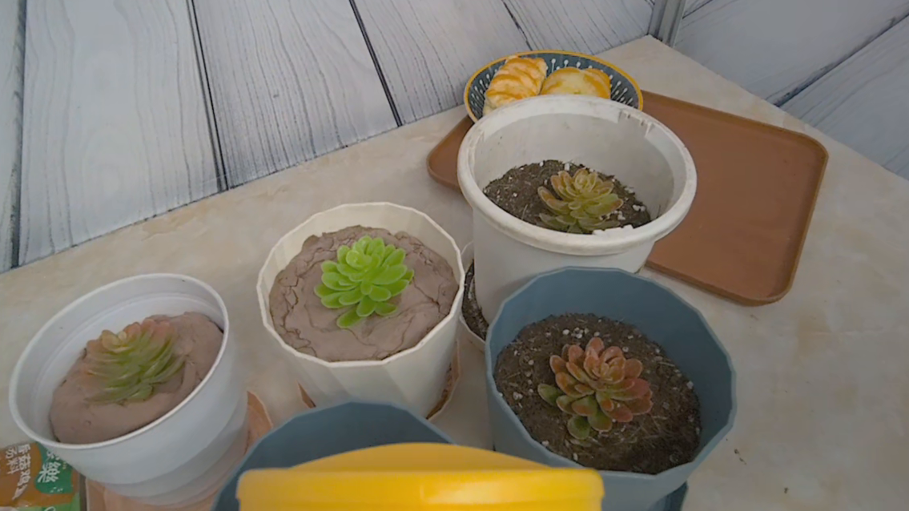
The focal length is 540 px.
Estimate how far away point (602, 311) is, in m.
0.363
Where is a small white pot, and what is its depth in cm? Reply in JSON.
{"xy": [405, 380], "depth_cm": 33.4}
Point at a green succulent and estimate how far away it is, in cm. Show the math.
Location: (368, 273)
Endpoints: (321, 300), (404, 263)
Apparent size = √((404 − 321)² + (300 − 263)²) = 91 px
True size ≈ 5.8 cm
Distance = focal length × true size ÷ apparent size = 540 × 5.8 ÷ 91 = 34.4 cm
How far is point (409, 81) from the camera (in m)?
0.671
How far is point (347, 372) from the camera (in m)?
0.317
